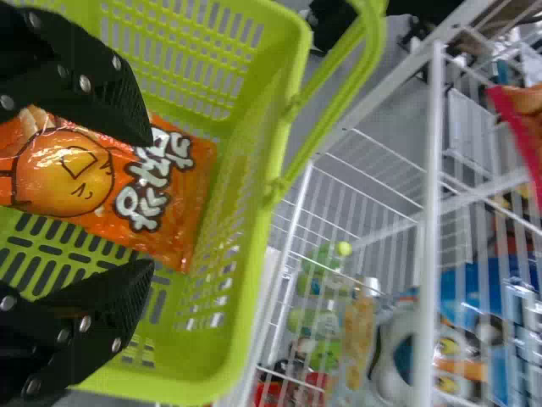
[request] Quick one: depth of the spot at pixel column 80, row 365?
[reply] 0.118m from the camera.
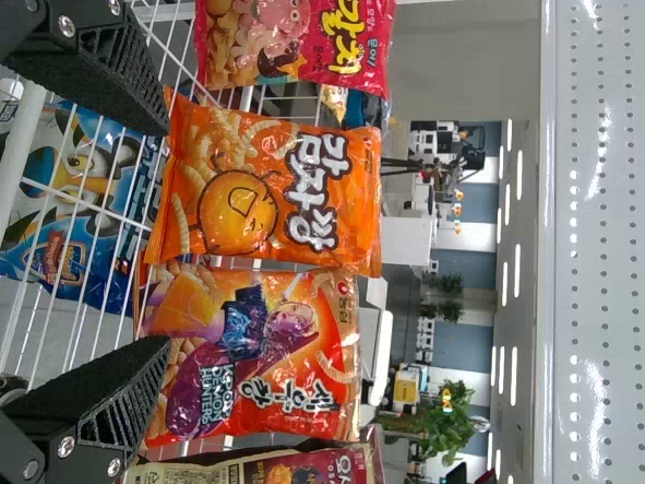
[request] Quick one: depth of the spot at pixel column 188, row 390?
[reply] 0.378m from the camera.
